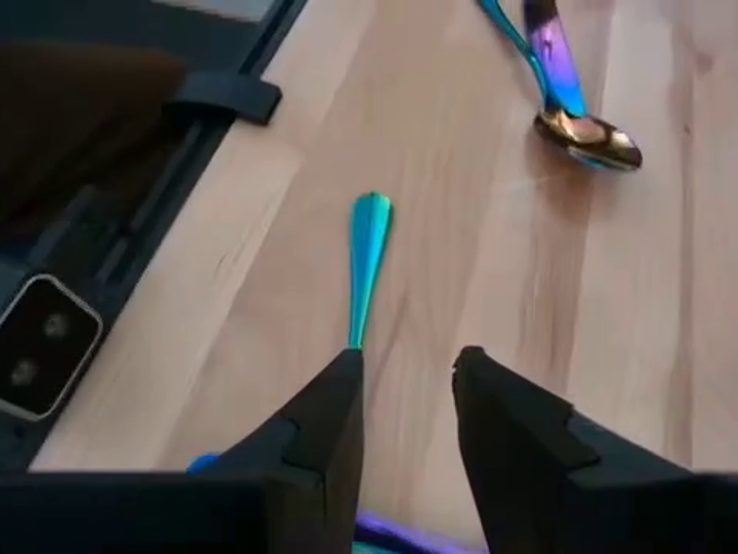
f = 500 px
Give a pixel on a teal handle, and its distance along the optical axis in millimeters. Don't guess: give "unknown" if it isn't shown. 365,265, 219 mm
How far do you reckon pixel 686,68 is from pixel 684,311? 158 mm
